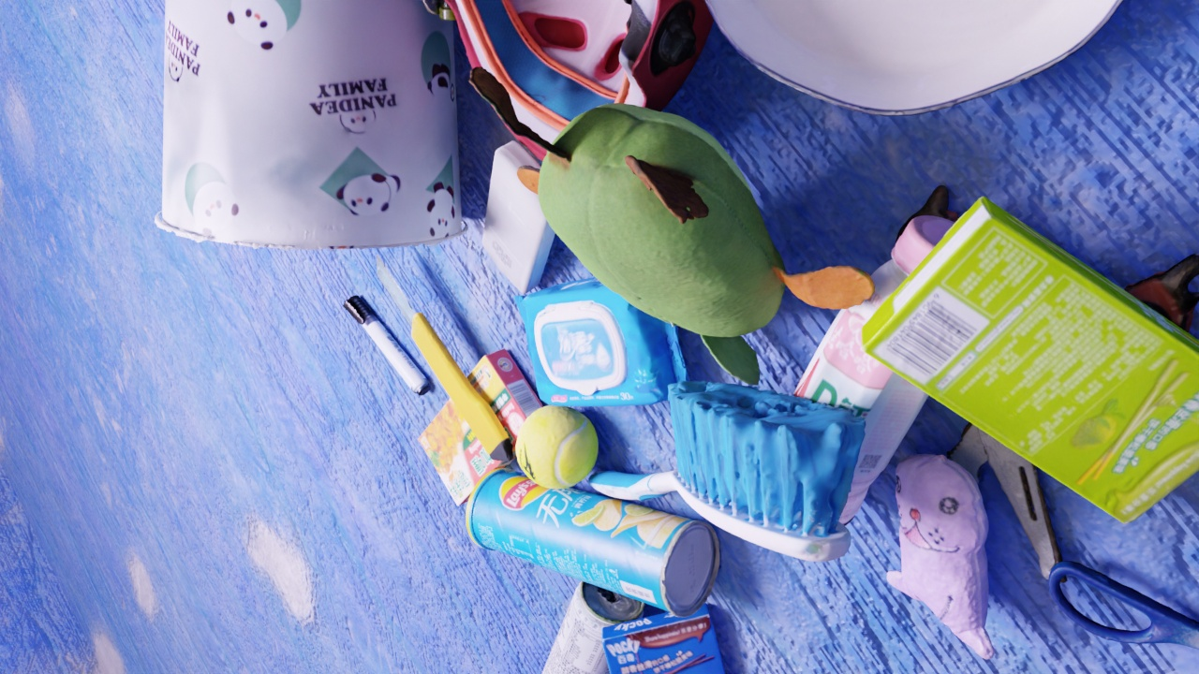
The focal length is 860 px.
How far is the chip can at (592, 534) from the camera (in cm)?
68.0
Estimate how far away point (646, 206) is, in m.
0.419
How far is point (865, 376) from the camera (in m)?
0.441
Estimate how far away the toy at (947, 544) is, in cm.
48.6
